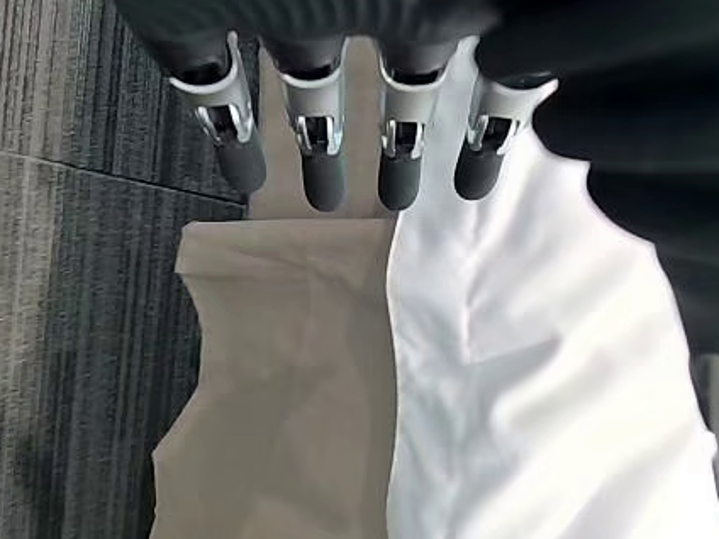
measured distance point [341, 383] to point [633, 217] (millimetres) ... 315
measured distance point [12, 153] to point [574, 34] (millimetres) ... 698
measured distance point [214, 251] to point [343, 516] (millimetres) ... 219
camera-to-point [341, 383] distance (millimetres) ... 365
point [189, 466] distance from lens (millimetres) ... 490
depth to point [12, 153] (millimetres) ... 622
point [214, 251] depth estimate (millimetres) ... 422
